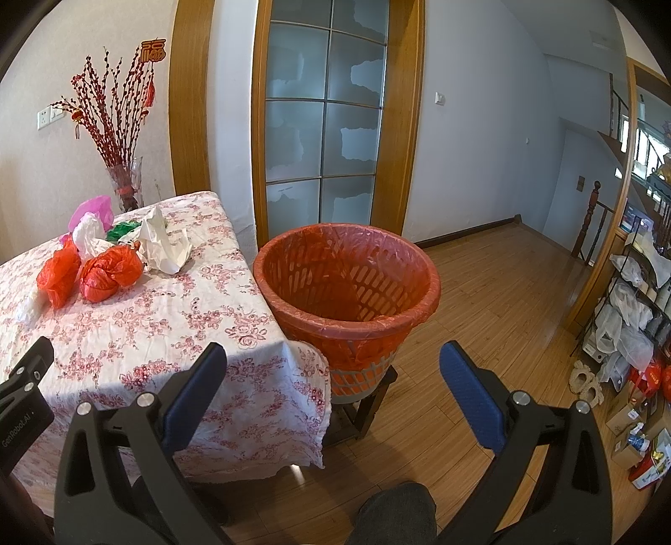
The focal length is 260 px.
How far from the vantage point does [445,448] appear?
75.2 cm

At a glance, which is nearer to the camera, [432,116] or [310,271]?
[310,271]

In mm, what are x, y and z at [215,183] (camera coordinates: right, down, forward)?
(-527, -404, 1020)

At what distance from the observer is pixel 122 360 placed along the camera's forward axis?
0.618 feet

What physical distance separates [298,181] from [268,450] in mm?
1486

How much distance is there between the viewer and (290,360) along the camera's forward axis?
0.252 meters

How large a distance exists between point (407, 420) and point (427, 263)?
2.542 feet

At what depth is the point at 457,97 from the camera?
1.444 metres

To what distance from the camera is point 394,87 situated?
4.474 ft

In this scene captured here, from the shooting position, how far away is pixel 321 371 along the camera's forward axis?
0.923ft

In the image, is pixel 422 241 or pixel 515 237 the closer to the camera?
pixel 422 241

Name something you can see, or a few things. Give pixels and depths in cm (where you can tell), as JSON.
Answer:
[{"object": "orange bin", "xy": [348, 285], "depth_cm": 55.7}, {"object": "glass door", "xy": [326, 121]}, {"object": "rack", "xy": [646, 301]}]

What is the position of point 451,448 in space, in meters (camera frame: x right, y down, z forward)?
(0.452, 0.672, 0.749)

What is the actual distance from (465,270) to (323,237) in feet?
5.643

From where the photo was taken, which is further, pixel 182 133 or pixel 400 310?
pixel 182 133

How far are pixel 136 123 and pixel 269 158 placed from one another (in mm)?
915

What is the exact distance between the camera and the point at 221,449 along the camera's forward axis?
306mm

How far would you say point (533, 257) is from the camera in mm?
2218
